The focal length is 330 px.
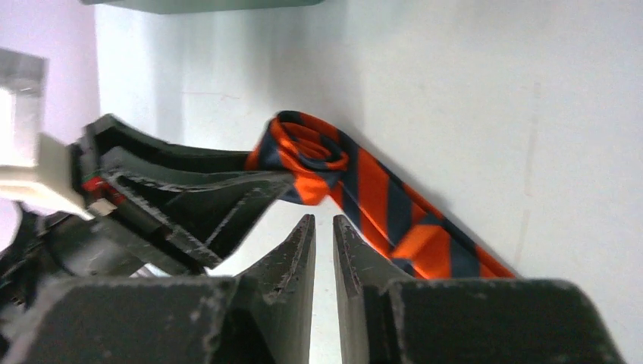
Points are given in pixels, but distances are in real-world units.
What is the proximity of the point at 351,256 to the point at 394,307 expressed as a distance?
5.9 cm

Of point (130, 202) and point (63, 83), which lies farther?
point (63, 83)

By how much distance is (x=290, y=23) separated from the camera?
0.910ft

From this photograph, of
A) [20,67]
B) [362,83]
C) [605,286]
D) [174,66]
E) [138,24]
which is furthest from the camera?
[138,24]

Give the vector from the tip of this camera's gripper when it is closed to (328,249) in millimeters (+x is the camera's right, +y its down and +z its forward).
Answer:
(5, 41, 139)

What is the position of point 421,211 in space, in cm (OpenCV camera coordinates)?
(6.5, 1.9, 22.0)

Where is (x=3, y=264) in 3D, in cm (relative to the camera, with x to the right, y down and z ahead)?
(-17.4, 4.4, 17.6)

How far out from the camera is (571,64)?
0.17 m

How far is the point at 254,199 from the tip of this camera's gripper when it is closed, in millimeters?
92

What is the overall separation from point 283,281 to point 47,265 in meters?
0.17

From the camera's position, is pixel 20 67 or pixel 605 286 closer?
pixel 20 67

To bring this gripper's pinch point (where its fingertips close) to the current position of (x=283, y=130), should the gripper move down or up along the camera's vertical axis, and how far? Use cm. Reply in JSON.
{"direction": "up", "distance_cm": 5.4}

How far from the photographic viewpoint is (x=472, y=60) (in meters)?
0.19

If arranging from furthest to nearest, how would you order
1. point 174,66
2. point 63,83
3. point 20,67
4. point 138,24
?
1. point 63,83
2. point 138,24
3. point 174,66
4. point 20,67

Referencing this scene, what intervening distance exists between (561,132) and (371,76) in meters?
0.12

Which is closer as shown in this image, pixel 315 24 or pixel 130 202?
pixel 130 202

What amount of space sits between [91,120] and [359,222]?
1.980ft

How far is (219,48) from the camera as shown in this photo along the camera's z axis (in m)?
0.34

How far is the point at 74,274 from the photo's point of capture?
18.0cm

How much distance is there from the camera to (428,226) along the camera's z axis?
215 mm

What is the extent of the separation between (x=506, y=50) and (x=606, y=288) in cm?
13.9

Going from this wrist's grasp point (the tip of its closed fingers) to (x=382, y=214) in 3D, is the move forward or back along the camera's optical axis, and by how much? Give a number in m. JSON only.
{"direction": "forward", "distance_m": 0.086}

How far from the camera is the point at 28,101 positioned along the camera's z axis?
0.432 ft

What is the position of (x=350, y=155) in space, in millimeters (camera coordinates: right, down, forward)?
(20, -20, 250)

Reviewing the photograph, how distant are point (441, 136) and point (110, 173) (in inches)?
7.48

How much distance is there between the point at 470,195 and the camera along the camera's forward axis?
20.6cm

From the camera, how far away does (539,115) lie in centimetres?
17.7
